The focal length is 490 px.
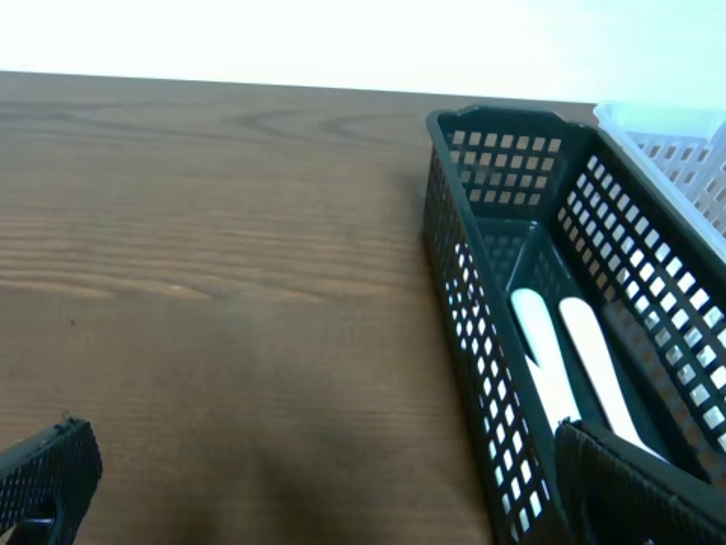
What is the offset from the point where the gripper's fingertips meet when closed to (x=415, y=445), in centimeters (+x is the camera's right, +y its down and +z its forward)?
(3.6, 5.5, 16.1)

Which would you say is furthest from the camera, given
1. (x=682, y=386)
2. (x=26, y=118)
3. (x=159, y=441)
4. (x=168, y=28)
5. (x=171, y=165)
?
(x=168, y=28)

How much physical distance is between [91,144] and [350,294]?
288 millimetres

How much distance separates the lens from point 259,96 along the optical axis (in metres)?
0.538

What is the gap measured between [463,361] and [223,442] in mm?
133

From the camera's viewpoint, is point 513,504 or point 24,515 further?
point 513,504

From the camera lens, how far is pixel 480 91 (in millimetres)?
600

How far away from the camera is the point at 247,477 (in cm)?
22.9

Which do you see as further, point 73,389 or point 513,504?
point 73,389

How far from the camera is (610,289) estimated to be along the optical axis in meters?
0.327

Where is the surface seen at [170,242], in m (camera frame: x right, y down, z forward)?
(-0.139, -0.021, 0.343)

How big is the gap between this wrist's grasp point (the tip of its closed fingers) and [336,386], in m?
0.182

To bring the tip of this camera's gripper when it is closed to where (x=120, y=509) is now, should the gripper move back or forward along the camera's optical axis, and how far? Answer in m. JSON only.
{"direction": "forward", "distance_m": 0.114}

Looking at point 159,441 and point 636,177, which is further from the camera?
point 636,177

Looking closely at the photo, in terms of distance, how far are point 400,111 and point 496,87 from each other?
5.21 inches

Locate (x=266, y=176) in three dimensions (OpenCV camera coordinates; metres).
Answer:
(-0.084, -0.084, 0.423)

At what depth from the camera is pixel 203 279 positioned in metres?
0.320

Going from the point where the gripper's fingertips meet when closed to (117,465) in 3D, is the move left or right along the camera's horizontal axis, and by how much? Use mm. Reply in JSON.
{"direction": "left", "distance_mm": 107}

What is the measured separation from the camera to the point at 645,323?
298mm

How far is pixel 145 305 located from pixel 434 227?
196mm

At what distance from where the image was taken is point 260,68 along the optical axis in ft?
1.805

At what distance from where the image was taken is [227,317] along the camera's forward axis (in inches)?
11.78

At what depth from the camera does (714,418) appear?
257mm

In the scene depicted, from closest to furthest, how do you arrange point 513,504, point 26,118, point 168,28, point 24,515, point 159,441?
point 24,515, point 513,504, point 159,441, point 26,118, point 168,28

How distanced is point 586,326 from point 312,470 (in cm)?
19.2

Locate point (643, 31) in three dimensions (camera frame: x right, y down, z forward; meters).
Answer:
(0.310, -0.269, 0.571)

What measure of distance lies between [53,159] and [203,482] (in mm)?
327
